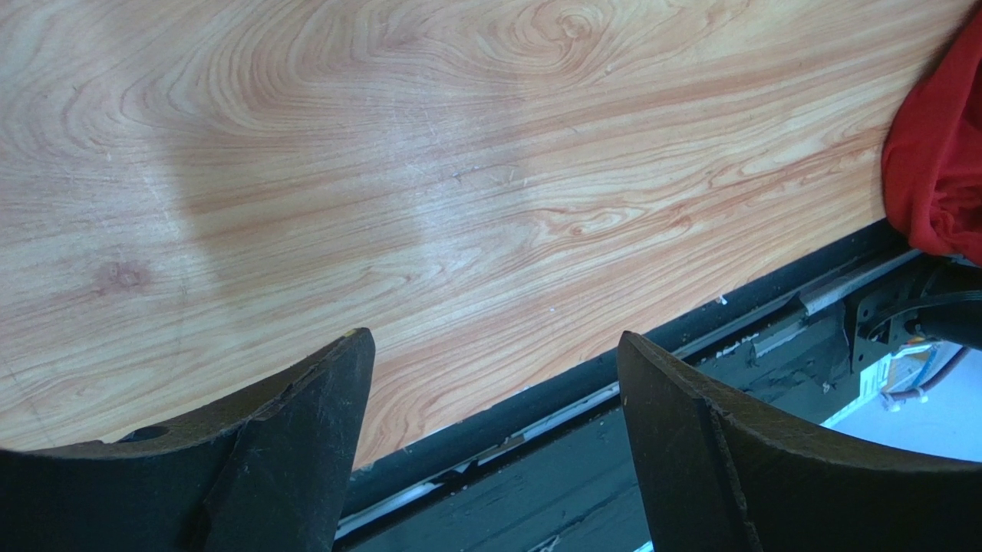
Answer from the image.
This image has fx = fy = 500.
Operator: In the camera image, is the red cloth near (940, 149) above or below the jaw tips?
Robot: In the camera image, the red cloth near (940, 149) is above the jaw tips.
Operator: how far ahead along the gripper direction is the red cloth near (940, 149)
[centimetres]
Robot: 19 centimetres along the approach axis.
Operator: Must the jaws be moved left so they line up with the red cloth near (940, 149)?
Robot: no
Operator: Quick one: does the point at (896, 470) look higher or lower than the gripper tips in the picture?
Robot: The point at (896, 470) is lower in the picture.
